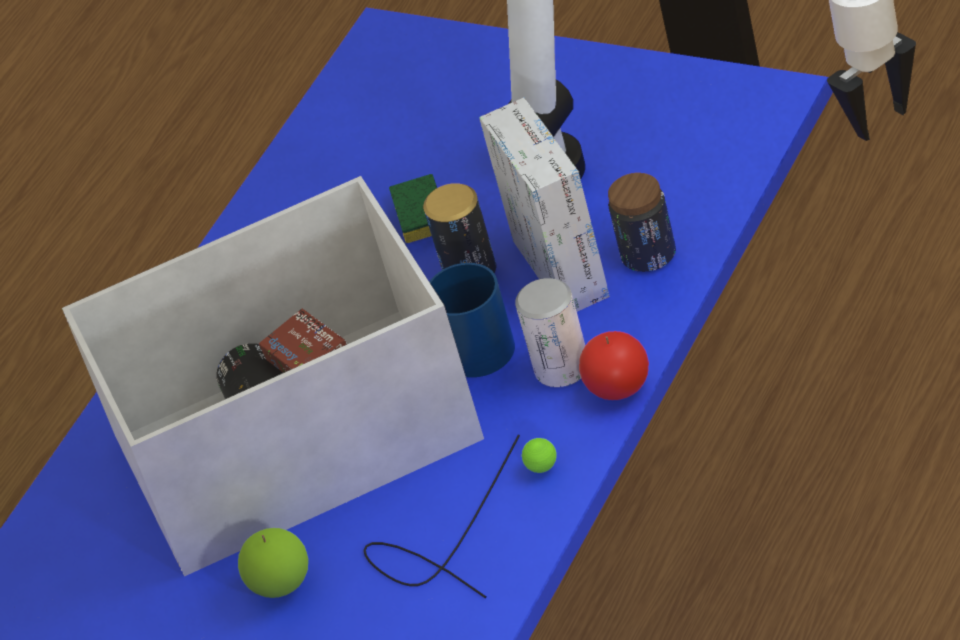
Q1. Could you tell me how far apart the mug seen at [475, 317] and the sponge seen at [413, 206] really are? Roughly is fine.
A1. approx. 0.3 metres

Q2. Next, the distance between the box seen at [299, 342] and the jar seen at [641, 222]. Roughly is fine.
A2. approx. 0.4 metres

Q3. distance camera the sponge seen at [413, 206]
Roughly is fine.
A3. approx. 4.0 metres

